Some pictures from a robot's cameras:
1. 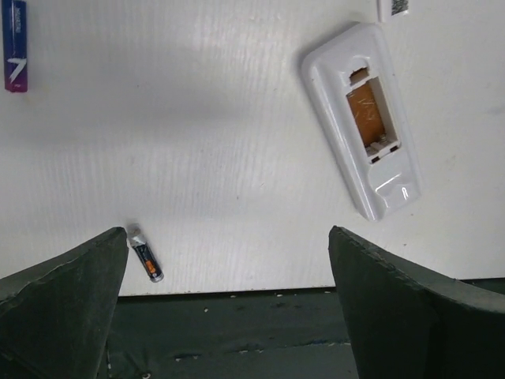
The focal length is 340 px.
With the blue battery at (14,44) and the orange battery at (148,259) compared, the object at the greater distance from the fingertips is the blue battery.
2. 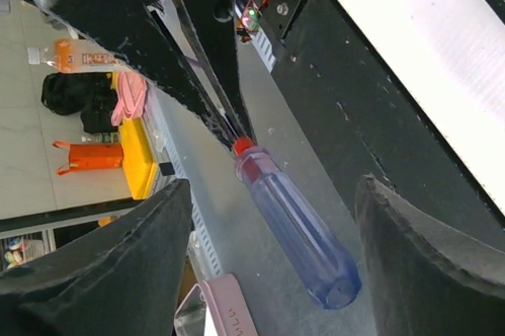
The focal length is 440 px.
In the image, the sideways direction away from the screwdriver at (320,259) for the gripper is left.
